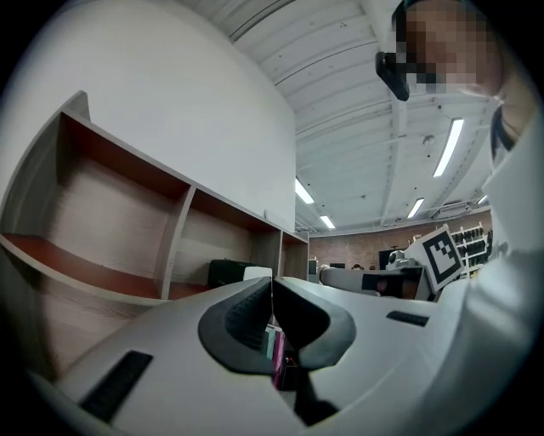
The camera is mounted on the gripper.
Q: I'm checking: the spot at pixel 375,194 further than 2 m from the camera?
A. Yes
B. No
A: A. Yes
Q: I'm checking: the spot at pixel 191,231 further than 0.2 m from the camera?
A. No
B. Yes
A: B. Yes
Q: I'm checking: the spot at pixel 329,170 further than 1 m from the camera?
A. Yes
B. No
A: A. Yes
